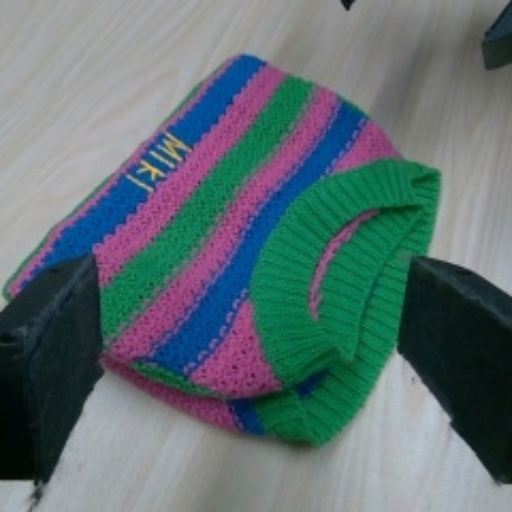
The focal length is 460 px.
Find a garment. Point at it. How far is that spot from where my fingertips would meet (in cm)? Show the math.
Where the fingertips would meet: pixel (250, 287), depth ~ 11.4 cm
Garment: pixel (252, 229), depth ~ 19.6 cm
Ahead = object depth - fingertip depth = 19.6 - 11.4 = 8.2 cm
Right of the fingertips ~ 0.8 cm
Down from the fingertips ~ -1.9 cm
Total distance = sqrt(ahead**2 + right**2 + down**2) = sqrt(8.2**2 + 0.8**2 + (-1.9)**2) = 8.5 cm
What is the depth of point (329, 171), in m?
0.209
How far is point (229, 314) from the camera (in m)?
0.169
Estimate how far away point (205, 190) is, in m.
0.201
